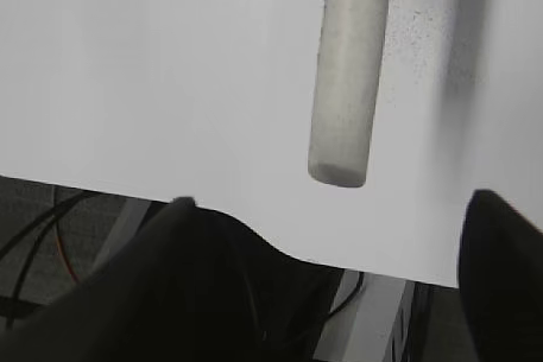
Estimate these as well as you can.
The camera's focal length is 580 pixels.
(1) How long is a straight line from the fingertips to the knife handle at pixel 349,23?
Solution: 6.6 centimeters
